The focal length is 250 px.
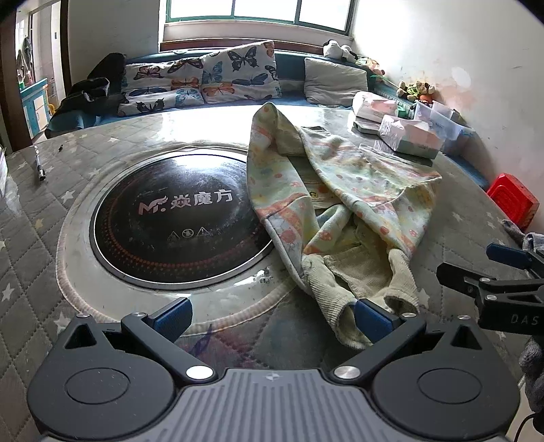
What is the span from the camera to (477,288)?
0.12m

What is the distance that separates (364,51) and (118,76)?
7.955 feet

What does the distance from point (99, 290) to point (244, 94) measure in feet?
5.73

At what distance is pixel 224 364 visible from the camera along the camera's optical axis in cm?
15.8

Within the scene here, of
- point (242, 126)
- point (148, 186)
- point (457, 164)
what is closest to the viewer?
point (148, 186)

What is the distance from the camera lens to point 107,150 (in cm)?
34.7

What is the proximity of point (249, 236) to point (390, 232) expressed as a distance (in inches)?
5.37

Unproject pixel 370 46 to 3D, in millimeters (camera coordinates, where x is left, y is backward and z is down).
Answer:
(-1036, -1963, -2059)

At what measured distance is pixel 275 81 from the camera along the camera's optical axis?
64.27 inches

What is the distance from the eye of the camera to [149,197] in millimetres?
276

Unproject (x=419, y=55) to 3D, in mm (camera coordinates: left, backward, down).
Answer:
(-1261, -1466, -1589)

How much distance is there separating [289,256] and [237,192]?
122 mm

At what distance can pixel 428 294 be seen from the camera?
0.711 ft

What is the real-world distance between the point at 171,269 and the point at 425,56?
2420 millimetres

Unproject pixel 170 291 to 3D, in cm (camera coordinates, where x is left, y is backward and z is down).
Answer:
(8.7, -19.6, 4.4)

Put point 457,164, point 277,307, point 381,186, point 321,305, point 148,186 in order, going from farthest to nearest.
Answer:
point 457,164
point 381,186
point 148,186
point 277,307
point 321,305

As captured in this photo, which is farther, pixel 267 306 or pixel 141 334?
pixel 267 306

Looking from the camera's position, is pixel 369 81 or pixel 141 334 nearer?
pixel 141 334

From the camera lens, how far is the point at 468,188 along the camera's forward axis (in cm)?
40.6

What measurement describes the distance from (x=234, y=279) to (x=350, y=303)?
0.10 meters

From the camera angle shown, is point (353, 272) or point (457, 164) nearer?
point (353, 272)

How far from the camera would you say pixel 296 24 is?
78.49 inches

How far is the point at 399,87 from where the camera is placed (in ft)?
5.45
